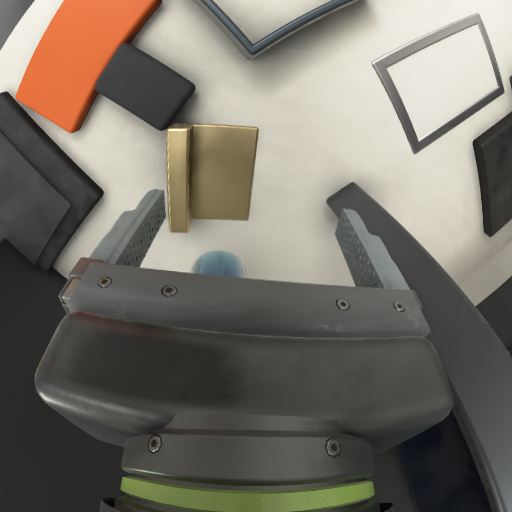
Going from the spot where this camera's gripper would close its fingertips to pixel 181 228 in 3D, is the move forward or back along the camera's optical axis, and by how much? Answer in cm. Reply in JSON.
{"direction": "forward", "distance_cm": 8.0}

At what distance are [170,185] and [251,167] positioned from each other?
7.9 cm

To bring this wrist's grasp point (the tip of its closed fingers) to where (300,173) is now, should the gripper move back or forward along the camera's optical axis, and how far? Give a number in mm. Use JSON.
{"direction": "forward", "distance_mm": 93}

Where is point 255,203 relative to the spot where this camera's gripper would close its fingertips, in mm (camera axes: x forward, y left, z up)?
(108, -1, 27)

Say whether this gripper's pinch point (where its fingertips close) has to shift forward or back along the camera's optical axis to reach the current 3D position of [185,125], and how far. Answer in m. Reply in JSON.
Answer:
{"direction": "forward", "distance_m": 0.038}

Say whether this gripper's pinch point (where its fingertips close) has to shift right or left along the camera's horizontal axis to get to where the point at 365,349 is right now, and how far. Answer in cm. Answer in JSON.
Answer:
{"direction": "right", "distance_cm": 3.0}

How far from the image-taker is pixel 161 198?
14.8cm

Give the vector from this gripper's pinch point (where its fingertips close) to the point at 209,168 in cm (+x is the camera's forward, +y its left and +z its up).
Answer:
(7.9, 4.3, 5.6)

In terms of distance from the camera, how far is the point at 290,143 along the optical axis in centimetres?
23.6

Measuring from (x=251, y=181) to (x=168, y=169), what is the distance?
0.274ft

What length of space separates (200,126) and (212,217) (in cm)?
9.5

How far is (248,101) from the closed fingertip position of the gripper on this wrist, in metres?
0.120

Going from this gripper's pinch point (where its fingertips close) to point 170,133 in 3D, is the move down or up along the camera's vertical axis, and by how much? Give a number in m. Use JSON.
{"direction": "up", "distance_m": 0.071}

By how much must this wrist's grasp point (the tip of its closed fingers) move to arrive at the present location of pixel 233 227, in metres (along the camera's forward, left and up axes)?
(0.122, 0.022, 0.003)

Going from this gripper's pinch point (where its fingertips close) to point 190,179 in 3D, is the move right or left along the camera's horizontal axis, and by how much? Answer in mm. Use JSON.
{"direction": "left", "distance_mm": 58}

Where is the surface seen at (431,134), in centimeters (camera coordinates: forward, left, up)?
(23.3, -20.0, 13.8)

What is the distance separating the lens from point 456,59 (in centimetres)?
17.8

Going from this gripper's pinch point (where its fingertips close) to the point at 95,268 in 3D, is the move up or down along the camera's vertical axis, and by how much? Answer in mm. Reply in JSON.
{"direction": "down", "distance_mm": 32}

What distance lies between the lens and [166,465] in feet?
0.108

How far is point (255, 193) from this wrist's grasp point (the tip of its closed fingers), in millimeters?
108
